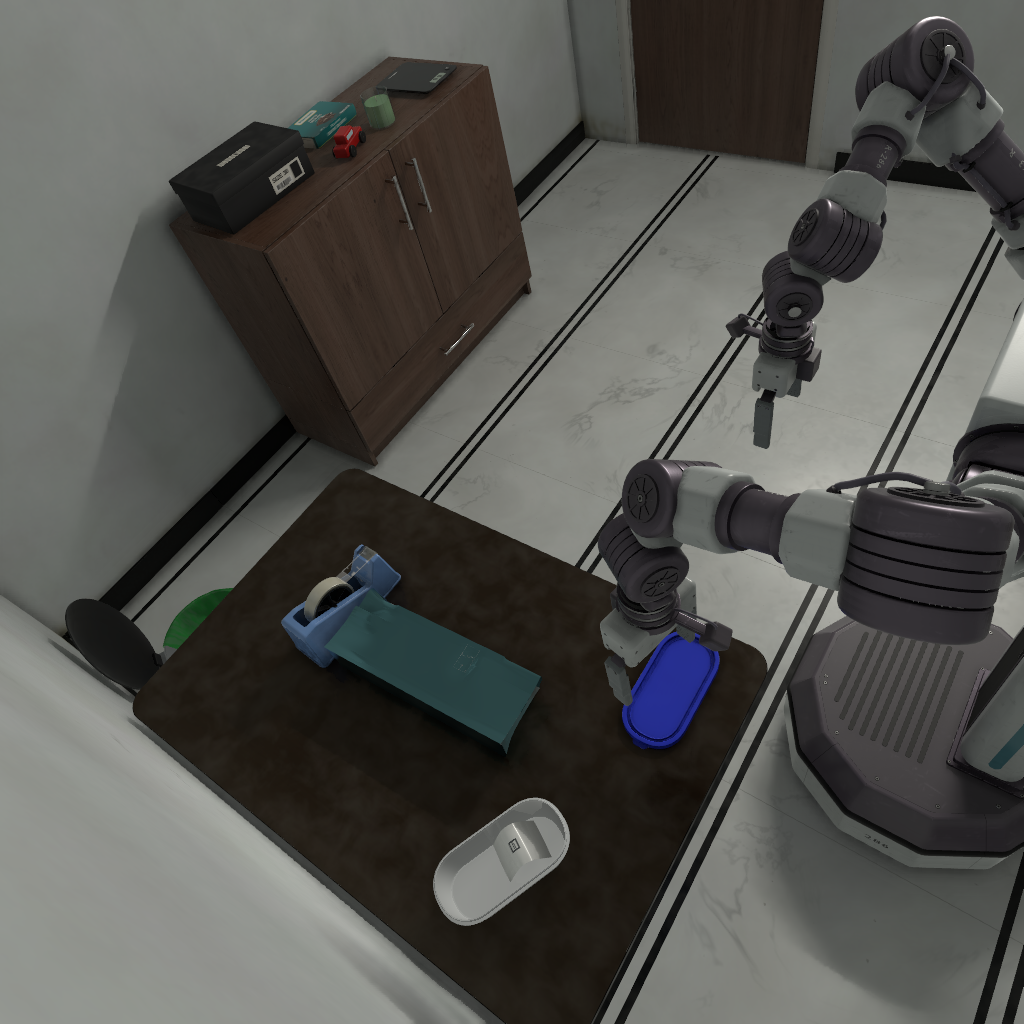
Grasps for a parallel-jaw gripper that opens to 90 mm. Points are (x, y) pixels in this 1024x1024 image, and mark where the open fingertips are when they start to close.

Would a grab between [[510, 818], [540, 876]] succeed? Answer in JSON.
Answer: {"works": true}

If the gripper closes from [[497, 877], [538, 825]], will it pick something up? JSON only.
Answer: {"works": false, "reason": "slips"}

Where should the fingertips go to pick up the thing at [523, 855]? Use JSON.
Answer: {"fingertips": [[495, 831], [545, 867]]}

